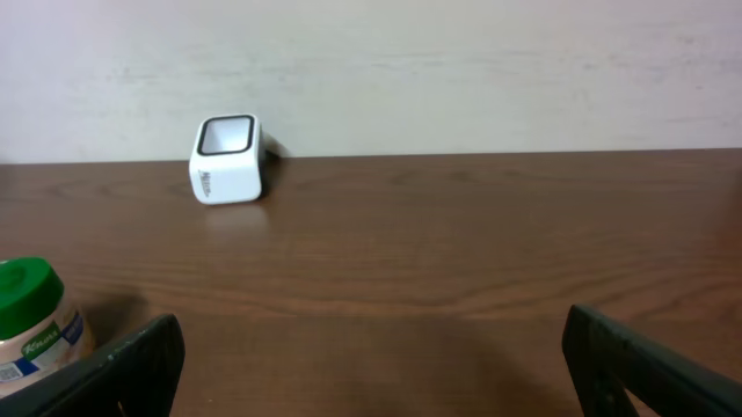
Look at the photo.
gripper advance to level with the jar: 125mm
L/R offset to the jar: 225mm to the left
